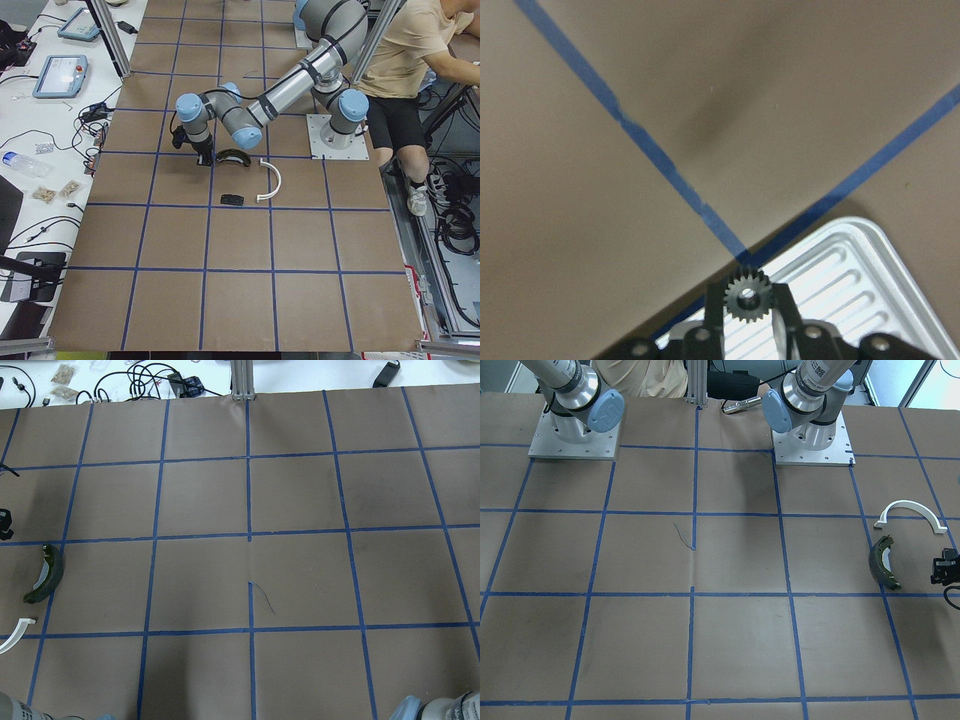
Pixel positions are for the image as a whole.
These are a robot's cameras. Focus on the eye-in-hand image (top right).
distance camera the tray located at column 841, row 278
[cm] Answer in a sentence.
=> From the viewpoint of this photo, the tray located at column 841, row 278 is 24.0 cm away.
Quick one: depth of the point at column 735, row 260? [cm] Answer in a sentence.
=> The point at column 735, row 260 sits 23.5 cm from the camera.
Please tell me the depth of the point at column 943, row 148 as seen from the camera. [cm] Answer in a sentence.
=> From the viewpoint of this photo, the point at column 943, row 148 is 22.6 cm away.
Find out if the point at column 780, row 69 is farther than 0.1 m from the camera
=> yes
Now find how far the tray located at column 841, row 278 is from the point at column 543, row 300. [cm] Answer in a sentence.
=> The Euclidean distance from the point at column 543, row 300 to the tray located at column 841, row 278 measures 20.2 cm.
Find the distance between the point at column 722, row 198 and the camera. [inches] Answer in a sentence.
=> The camera is separated from the point at column 722, row 198 by 8.9 in.
